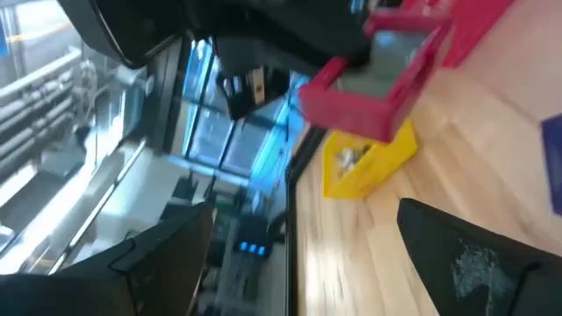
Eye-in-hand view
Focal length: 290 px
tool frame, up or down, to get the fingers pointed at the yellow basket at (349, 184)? In gripper coordinates, the vertical direction toward the yellow basket at (349, 184) is down.
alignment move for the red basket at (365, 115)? I'd say 16 millimetres to the right and 38 millimetres up.
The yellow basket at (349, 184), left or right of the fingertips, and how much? It's 81 millimetres to the right.
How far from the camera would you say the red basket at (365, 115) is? I'd say 88 millimetres.
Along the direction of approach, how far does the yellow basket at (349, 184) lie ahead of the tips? Something like 259 millimetres.
